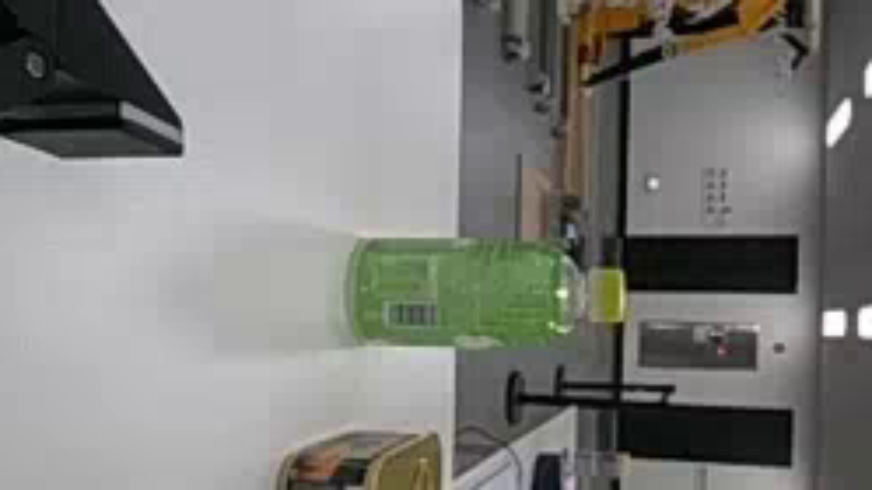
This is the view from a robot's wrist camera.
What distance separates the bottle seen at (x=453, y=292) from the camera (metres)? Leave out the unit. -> 0.409
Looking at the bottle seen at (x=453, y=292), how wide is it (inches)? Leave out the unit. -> 2.2
